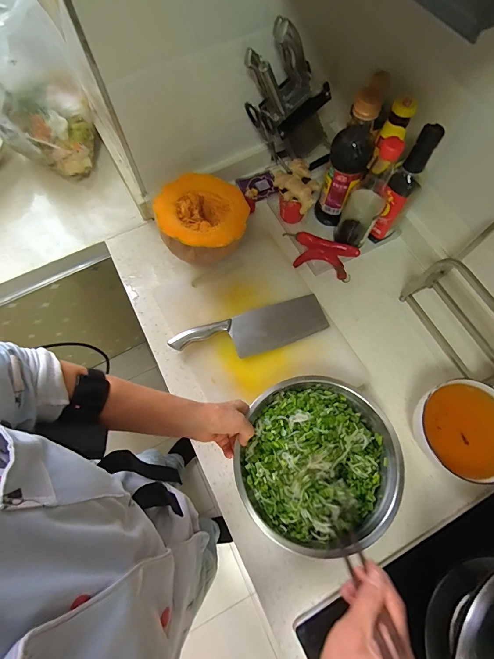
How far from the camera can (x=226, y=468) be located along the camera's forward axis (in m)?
0.580

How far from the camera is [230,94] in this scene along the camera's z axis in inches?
25.24

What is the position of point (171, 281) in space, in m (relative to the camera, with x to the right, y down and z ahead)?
(-0.156, -0.100, 0.693)

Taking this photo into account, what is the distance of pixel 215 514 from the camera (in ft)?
4.106

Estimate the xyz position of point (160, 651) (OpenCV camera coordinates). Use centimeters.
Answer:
(-6.3, 23.4, 24.5)

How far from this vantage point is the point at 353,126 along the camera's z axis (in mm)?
570

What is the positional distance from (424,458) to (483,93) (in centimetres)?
59.7

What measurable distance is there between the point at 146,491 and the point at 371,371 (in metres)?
0.436

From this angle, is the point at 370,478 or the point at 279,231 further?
the point at 279,231

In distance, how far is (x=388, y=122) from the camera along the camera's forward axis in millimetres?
575

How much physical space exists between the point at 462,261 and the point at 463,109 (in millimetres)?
249

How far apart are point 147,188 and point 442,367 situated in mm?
687

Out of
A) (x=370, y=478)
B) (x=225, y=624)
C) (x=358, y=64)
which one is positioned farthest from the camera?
(x=225, y=624)

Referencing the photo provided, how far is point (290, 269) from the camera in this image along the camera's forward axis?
0.702m

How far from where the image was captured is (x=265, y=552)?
1.742 ft

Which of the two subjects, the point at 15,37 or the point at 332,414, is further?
the point at 15,37

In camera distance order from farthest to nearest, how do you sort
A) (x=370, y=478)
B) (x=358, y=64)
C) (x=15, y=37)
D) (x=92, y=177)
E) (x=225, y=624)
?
(x=225, y=624) → (x=92, y=177) → (x=358, y=64) → (x=15, y=37) → (x=370, y=478)

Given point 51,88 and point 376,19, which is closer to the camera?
point 376,19

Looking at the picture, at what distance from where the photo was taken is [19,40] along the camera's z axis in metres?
0.591

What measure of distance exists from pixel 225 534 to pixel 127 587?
3.613ft

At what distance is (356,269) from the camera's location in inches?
27.66

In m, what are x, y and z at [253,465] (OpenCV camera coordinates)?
(0.010, 0.199, 0.491)

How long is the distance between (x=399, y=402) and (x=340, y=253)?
0.313m
